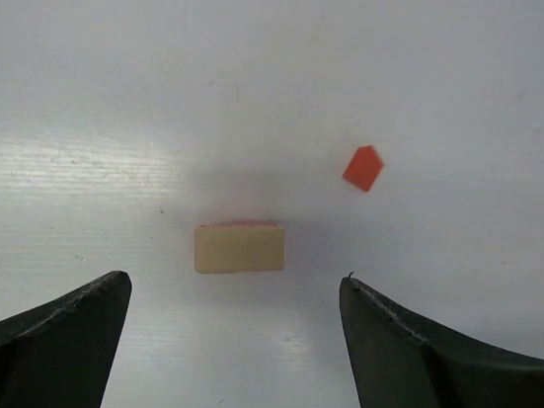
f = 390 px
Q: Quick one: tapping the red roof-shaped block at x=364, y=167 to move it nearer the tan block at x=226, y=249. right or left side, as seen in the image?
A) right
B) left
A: A
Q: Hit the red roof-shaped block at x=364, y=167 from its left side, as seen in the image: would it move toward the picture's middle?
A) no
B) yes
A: A
